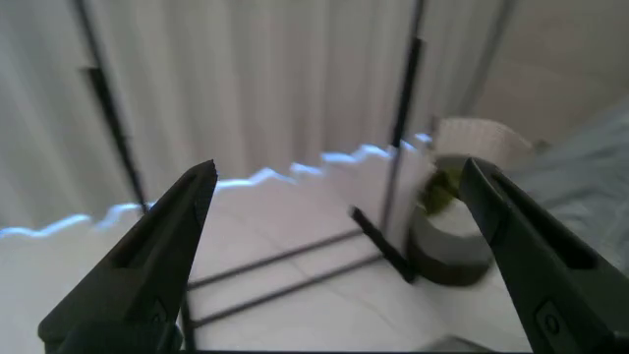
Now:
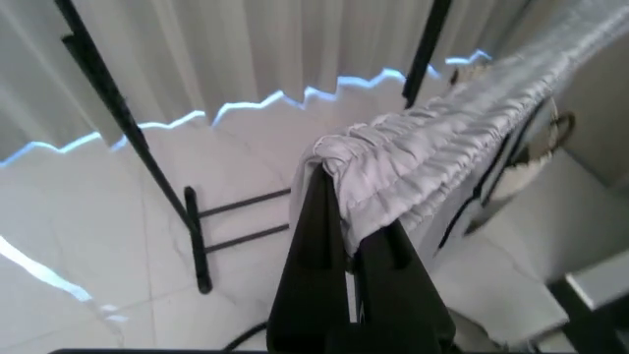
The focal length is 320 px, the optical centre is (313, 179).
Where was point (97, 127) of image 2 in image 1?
[84, 207]
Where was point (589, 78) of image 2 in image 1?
[545, 135]
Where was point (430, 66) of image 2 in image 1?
[403, 140]
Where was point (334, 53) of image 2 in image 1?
[318, 130]
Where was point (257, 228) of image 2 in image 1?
[253, 297]
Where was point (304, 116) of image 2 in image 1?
[294, 190]
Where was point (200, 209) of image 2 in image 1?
[191, 281]
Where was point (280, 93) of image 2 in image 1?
[270, 171]
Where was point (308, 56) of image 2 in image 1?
[295, 133]
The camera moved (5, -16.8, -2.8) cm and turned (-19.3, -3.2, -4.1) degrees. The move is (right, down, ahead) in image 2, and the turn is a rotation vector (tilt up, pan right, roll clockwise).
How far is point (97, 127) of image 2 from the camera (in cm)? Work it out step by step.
Same point in image 1: (84, 207)
Lens distortion: small
With the camera's turn undone = (84, 207) rotated by (19.3, 3.2, 4.1) degrees = (105, 82)
Disparity in y = 82 - 127 = -45 px
Pixels from centre = 82 - 179 = -97 px
Depth = (focal length * move down - pixels from centre * move ahead) / disparity = (320 * (-16.8) - (-97) * (-2.8)) / (-45) = (-5376 - 271.6) / (-45) = -5647.6 / (-45) = 125.5 cm
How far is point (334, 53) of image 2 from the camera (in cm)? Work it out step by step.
Same point in image 1: (318, 130)
Lens distortion: small
With the camera's turn undone = (318, 130) rotated by (19.3, 3.2, 4.1) degrees = (346, 10)
Disparity in y = 10 - 53 = -43 px
Pixels from centre = 10 - 179 = -169 px
Depth = (focal length * move down - pixels from centre * move ahead) / disparity = (320 * (-16.8) - (-169) * (-2.8)) / (-43) = (-5376 - 473.2) / (-43) = -5849.2 / (-43) = 136.0 cm
